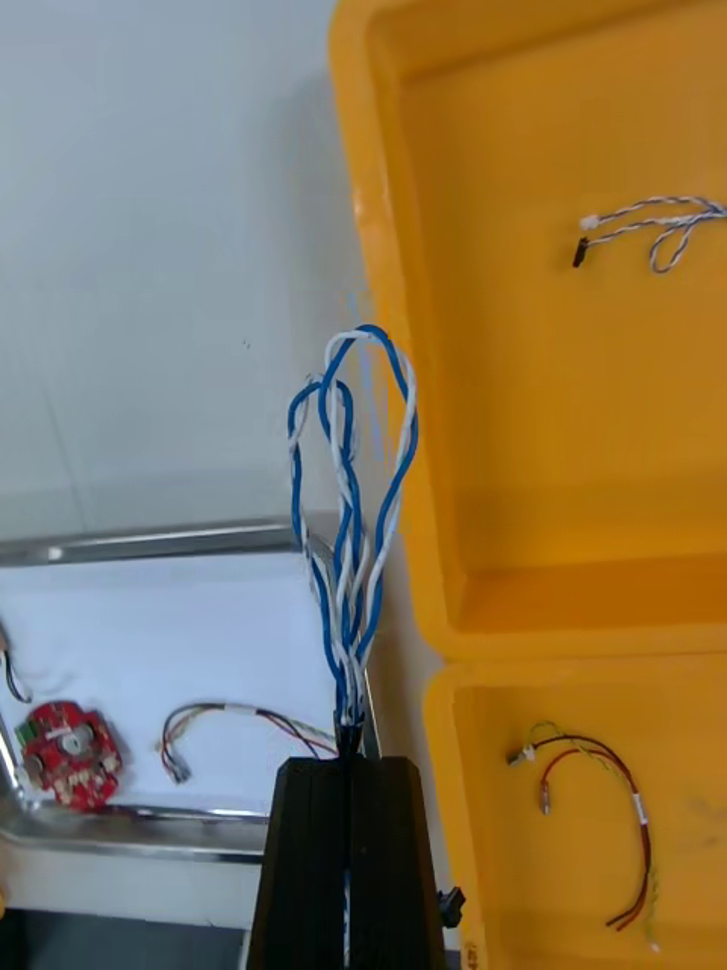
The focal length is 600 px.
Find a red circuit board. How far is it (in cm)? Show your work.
Position in the image: (79, 760)
Edge pixels: (46, 703), (93, 810)
Size in the image = sqrt((93 - 46)**2 + (810 - 703)**2) = 117 px
Real size ~ 9.2 cm
Distance = focal length * real size / size in the image = 600 * 9.2 / 117 = 47.2 cm
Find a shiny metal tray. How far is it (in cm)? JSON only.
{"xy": [120, 829], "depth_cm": 46.0}
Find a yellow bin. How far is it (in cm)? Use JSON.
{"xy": [567, 503], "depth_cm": 33.7}
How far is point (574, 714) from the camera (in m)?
0.37
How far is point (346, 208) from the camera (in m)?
0.32
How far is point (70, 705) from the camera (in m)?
0.45
